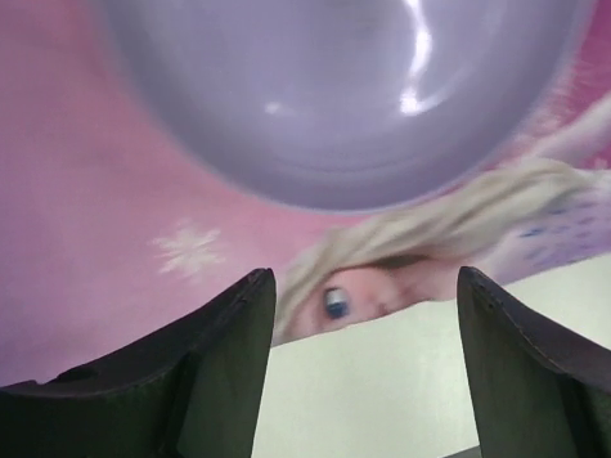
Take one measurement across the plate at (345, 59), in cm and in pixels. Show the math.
Real size ≈ 19.3 cm
Edges: (118, 59), (567, 59)
Size in pixels = 567 - 118 = 449 px
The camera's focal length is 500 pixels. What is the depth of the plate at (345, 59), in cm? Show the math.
Depth = focal length * real size / size in pixels = 500 * 19.3 / 449 = 21.5 cm
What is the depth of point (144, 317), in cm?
25.4
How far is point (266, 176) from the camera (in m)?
0.22
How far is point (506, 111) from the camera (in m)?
0.24
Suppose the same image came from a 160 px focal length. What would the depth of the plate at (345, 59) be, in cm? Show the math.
Depth = focal length * real size / size in pixels = 160 * 19.3 / 449 = 6.9 cm
